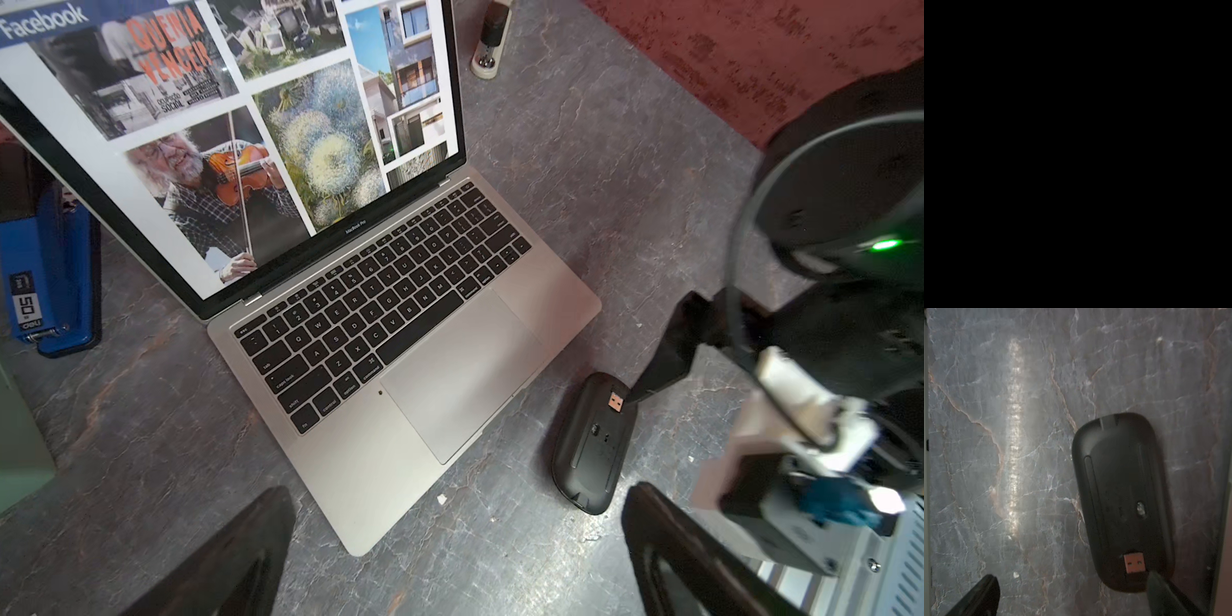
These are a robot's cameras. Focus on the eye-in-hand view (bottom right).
Question: What is the Euclidean distance from the gripper fingertips to the wireless mouse receiver near column 1134, row 562, in inches?
Answer: 2.0 inches

Question: What is the Euclidean distance from the gripper fingertips to the black mouse near column 1120, row 492, in inches?
Answer: 2.2 inches

